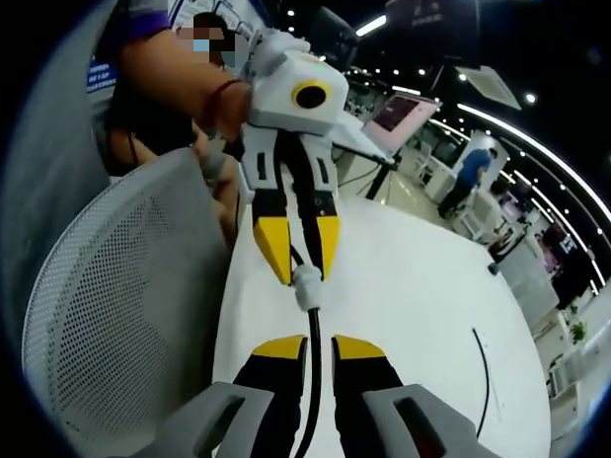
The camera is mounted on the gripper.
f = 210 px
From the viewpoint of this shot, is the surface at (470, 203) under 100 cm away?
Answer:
no
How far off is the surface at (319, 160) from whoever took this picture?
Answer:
18.7 cm
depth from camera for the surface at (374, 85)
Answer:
453.3 cm
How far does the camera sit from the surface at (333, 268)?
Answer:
36.5 cm
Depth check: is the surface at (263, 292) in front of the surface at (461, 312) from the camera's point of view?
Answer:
yes
